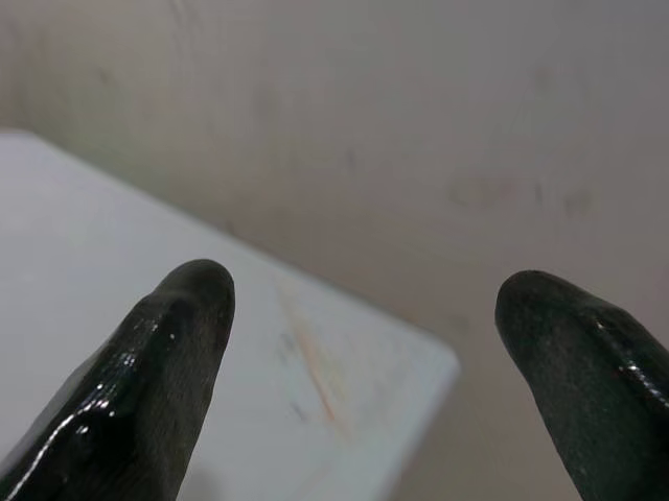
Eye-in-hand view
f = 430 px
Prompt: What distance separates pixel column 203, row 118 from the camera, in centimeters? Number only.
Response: 77.9

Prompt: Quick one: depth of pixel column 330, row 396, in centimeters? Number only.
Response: 29.7

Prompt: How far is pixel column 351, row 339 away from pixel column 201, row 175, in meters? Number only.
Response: 0.550

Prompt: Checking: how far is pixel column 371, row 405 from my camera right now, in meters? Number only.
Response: 0.300

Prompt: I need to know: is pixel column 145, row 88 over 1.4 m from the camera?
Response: No

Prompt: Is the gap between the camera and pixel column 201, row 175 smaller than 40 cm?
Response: No

